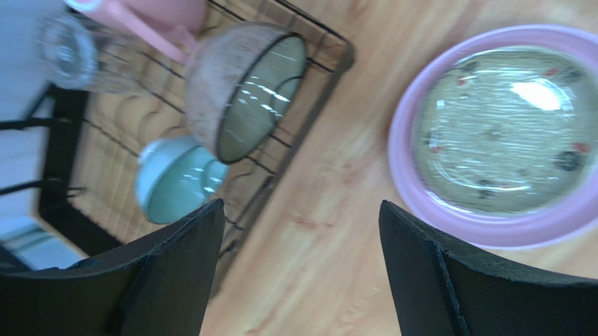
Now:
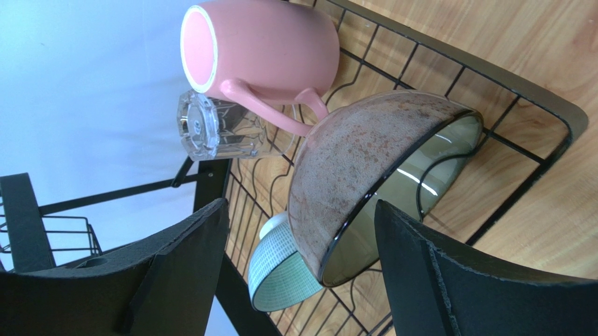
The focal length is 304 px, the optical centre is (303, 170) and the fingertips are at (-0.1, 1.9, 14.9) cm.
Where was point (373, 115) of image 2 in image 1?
[246, 29]
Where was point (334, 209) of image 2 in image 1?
[227, 82]
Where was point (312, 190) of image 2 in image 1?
[210, 74]
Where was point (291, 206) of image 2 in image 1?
[193, 92]
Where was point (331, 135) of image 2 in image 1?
[220, 40]
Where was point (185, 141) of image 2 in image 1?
[48, 68]
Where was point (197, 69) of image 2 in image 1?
out of view
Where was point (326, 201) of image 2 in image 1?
[221, 79]
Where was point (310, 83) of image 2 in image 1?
[183, 20]
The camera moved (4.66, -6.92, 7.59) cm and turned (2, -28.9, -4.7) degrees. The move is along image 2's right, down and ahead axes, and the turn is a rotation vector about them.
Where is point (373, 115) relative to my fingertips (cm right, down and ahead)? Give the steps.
Match in image 1: (246, 29)
Lens distortion: small
With the camera's turn undone = (246, 29) rotated by (-2, 28.9, 4.7) degrees = (415, 38)
Shift in y = 38 − 115 = -77 px
Pixels from centre = 38 − 170 = -132 px
Depth = (focal length × move down − pixels from centre × move ahead) ÷ shift = (304 × (-6.92) − (-132) × 7.59) ÷ (-77) = (-2103.68 − (-1001.88)) ÷ (-77) = -1101.8 ÷ (-77) = 14.3 cm
Right of the camera = (x − centre x) × depth ÷ focal length = (373 − 303) × 14.3 ÷ 304 = 3.3 cm
Down from the camera = (y − centre y) × depth ÷ focal length = (115 − 170) × 14.3 ÷ 304 = -2.6 cm
Offset = (right, down, depth) − fingertips = (3.3, -2.6, 14.3) − (-0.1, 1.9, 14.9) = (3.4, -4.5, -0.6) cm
Would the fingertips close on that exact spot? no
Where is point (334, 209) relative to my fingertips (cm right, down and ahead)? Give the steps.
Match in image 1: (227, 82)
Lens distortion: small
With the camera's turn undone = (227, 82) rotated by (-2, 28.9, 4.7) degrees = (391, 93)
Shift in y = 93 − 209 = -116 px
Pixels from centre = 93 − 170 = -77 px
Depth = (focal length × move down − pixels from centre × move ahead) ÷ shift = (304 × (-6.92) − (-77) × 7.59) ÷ (-116) = (-2103.68 − (-584.43)) ÷ (-116) = -1519.25 ÷ (-116) = 13.1 cm
Right of the camera = (x − centre x) × depth ÷ focal length = (334 − 303) × 13.1 ÷ 304 = 1.3 cm
Down from the camera = (y − centre y) × depth ÷ focal length = (209 − 170) × 13.1 ÷ 304 = 1.7 cm
Offset = (right, down, depth) − fingertips = (1.3, 1.7, 13.1) − (-0.1, 1.9, 14.9) = (1.4, -0.2, -1.8) cm
Would the fingertips close on that exact spot? maybe
